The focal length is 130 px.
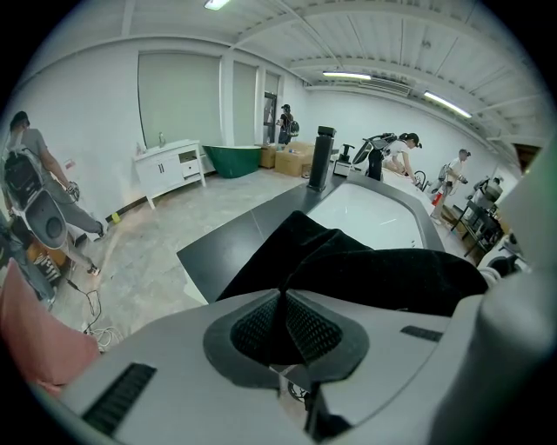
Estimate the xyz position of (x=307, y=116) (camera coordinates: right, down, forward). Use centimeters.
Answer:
(94.8, -389.9, 390.6)

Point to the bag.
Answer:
[366, 269]

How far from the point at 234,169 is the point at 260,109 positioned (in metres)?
1.92

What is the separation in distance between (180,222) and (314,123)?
4.98 meters

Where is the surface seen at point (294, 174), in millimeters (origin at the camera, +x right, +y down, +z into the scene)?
(283, -1062, 2685)

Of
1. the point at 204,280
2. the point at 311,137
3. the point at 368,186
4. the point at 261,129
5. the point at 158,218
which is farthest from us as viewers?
the point at 311,137

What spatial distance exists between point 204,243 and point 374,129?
4899 millimetres

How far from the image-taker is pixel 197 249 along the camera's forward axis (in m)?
0.19

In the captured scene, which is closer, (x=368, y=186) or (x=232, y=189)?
(x=368, y=186)

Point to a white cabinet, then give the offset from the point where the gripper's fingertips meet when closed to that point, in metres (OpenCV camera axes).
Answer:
[170, 165], offset (-1.619, -0.907, 1.374)

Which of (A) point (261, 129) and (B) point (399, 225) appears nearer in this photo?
(B) point (399, 225)

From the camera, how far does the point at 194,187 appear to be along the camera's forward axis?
6.799ft

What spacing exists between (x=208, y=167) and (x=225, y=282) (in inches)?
116.60

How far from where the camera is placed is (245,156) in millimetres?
2349

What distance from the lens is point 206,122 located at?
2.02 m

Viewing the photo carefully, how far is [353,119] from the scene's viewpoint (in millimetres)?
3140

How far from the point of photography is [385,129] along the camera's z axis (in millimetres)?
2736

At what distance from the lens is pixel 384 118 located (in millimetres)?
2581

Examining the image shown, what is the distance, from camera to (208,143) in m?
2.28
